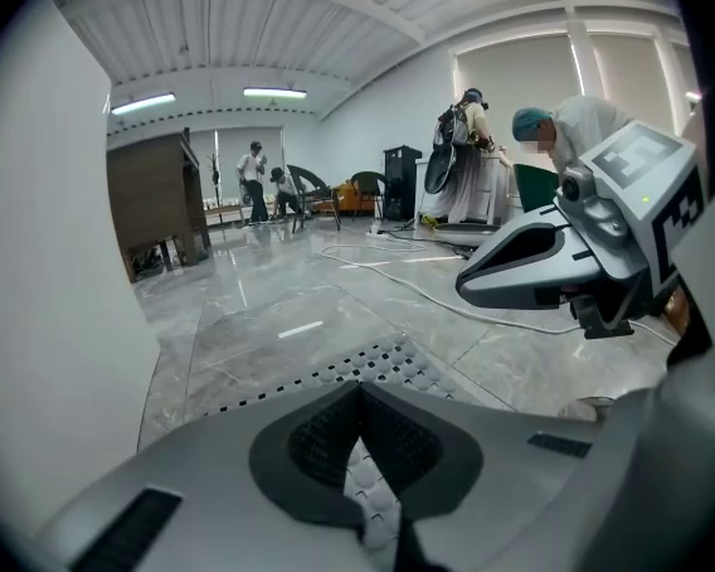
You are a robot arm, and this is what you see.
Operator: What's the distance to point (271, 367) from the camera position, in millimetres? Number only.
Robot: 289
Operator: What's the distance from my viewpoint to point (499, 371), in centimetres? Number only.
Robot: 26.3
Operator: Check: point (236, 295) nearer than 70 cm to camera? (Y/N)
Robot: Y
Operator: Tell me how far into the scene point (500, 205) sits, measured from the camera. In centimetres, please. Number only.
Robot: 168.5
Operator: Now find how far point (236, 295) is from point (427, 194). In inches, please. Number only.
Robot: 87.2
